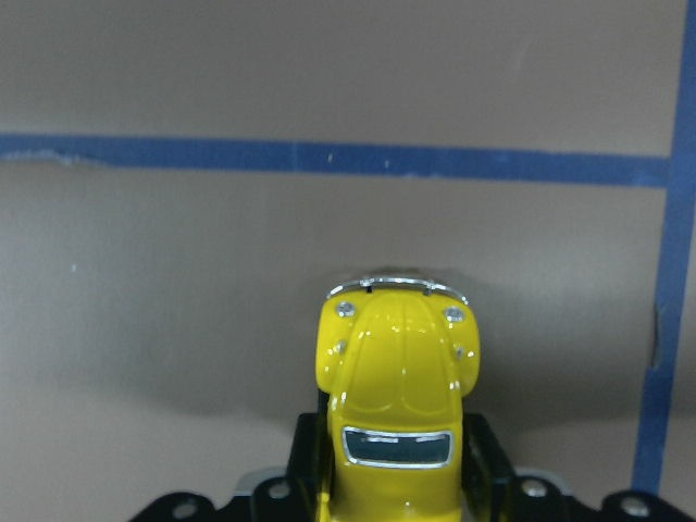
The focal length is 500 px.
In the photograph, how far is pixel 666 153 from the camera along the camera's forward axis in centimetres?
15.7

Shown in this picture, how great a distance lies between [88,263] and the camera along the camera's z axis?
0.16 metres

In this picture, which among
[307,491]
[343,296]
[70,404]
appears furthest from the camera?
[70,404]

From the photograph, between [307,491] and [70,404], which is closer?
[307,491]

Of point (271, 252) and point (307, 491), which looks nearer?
point (307, 491)

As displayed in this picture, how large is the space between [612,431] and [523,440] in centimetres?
3.0

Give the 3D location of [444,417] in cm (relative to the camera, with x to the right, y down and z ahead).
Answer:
(2.4, 4.0, 13.1)

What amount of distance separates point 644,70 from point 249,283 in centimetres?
13.9

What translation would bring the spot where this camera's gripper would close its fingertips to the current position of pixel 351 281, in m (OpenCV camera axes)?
(-0.012, -0.052, 0.000)

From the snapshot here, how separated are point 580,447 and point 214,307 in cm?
13.0

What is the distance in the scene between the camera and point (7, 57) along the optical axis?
15.2 centimetres

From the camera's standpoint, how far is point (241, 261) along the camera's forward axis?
6.30 inches

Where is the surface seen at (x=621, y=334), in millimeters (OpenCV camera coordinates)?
(88, 23, 164)

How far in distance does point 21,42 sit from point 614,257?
7.67 inches

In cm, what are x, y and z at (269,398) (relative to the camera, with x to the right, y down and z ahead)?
(-2.7, 4.5, 16.6)

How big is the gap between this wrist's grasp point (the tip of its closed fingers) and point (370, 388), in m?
0.04

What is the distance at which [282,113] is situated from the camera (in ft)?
0.51

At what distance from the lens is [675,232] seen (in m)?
0.16

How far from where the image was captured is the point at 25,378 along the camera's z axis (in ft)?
0.54

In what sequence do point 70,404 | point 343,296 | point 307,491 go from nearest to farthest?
point 307,491 → point 343,296 → point 70,404

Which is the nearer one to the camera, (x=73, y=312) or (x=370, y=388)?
(x=370, y=388)

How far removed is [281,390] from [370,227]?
61 mm

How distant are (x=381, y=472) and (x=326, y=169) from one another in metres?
0.09

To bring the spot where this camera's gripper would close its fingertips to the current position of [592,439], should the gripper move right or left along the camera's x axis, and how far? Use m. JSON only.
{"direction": "right", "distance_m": 0.068}

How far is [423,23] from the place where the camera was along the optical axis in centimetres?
15.1

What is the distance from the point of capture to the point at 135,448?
0.17 m
